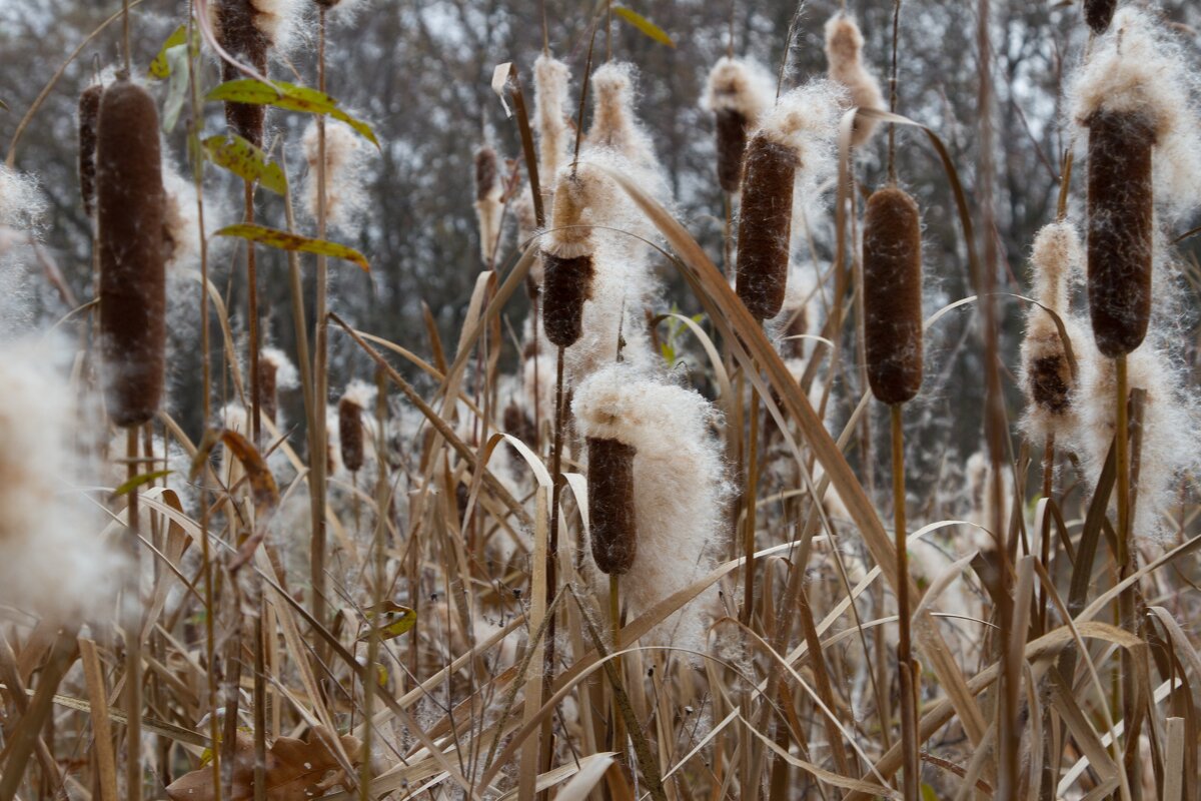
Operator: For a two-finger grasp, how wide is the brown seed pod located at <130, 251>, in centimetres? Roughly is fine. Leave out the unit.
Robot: 3
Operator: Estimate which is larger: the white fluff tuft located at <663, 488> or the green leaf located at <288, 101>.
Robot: white fluff tuft
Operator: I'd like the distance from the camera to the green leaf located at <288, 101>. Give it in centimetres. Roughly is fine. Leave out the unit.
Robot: 84
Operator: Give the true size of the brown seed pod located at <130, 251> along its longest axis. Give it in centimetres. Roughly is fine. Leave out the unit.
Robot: 16
